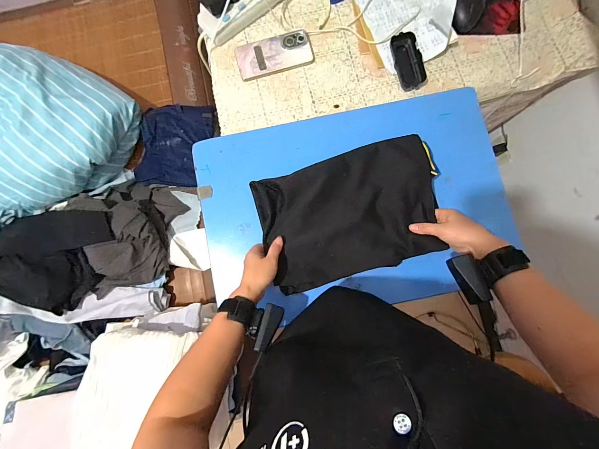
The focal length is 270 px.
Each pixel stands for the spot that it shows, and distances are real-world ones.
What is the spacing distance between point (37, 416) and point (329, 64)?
119.7cm

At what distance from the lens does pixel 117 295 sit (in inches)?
32.11

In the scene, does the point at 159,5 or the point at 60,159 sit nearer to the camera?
the point at 60,159

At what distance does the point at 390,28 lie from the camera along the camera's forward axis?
601mm

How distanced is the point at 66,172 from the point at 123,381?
0.60 meters

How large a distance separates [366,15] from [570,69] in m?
0.46

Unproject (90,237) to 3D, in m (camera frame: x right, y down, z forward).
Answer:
(-0.571, 0.036, 0.742)

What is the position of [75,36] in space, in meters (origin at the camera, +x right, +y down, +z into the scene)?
(-0.833, -0.698, 1.007)

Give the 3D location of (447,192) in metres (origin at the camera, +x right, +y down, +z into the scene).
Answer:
(0.302, -0.065, 0.553)

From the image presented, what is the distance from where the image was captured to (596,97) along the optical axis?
633 millimetres

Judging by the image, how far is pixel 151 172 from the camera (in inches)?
34.76

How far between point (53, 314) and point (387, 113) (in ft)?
3.49

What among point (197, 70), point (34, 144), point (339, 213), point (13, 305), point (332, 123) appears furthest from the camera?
point (197, 70)

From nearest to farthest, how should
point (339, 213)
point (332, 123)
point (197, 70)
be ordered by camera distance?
point (339, 213) < point (332, 123) < point (197, 70)

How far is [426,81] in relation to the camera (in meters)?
0.59

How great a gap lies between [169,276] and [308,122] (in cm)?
64.9

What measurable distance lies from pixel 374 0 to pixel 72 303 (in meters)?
1.14

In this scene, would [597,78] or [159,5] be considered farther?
[159,5]

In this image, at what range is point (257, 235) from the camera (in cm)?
54.2

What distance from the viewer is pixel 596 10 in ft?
1.92

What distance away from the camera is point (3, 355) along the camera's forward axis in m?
0.83

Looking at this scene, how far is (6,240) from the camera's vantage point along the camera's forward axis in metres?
0.80

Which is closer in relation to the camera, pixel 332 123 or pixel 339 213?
pixel 339 213
